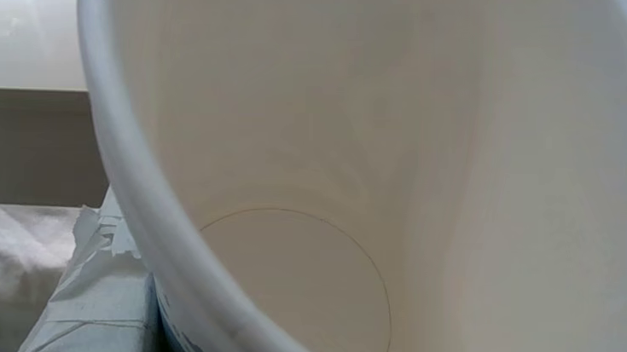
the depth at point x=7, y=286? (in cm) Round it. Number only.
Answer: 61
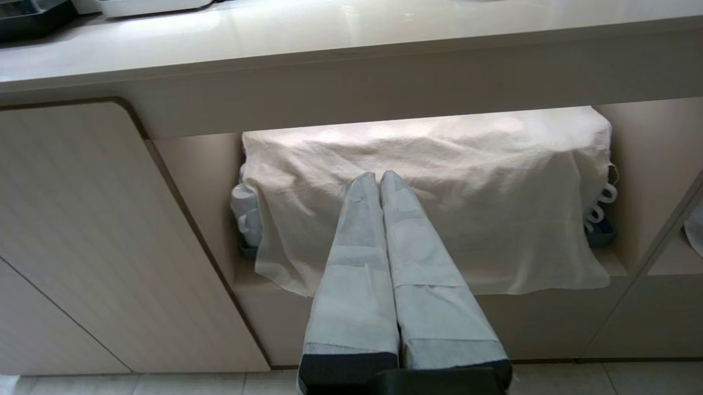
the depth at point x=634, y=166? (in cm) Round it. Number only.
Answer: 72
